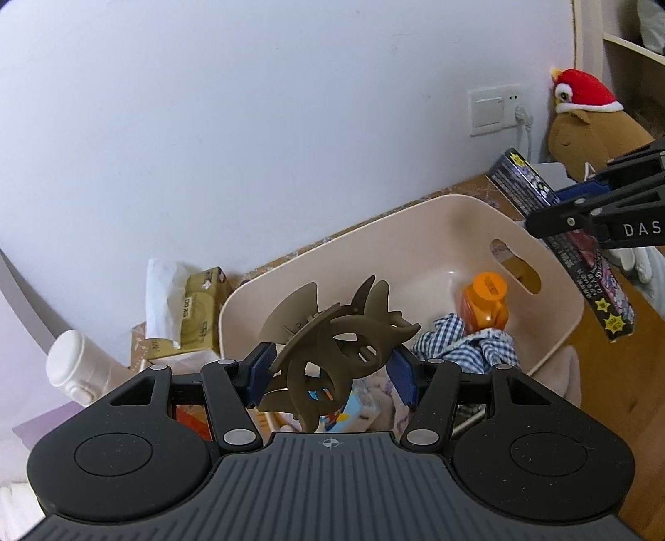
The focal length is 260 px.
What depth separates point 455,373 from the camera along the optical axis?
8.3cm

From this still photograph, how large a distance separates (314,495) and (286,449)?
0.054 feet

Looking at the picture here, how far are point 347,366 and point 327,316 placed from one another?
28mm

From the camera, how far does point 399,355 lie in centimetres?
10.8

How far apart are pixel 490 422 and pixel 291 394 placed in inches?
3.50

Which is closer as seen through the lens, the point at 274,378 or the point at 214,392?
the point at 214,392

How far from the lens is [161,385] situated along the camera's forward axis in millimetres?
69

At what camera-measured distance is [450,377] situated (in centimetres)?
8.1

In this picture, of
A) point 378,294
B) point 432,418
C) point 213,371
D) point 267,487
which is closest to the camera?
point 267,487

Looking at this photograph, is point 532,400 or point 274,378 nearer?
point 532,400

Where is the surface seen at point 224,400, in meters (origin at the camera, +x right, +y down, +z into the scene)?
(-0.035, 0.038, 0.069)

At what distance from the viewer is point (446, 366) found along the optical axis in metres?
0.089

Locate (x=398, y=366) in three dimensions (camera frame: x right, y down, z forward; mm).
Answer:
(28, 38, 106)

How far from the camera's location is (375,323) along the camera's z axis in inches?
4.45

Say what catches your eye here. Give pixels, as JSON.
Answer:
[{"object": "beige bin", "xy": [453, 233]}]

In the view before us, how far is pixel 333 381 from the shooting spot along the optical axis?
0.384ft

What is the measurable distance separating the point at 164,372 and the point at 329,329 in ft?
0.236

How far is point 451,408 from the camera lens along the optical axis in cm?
6.5
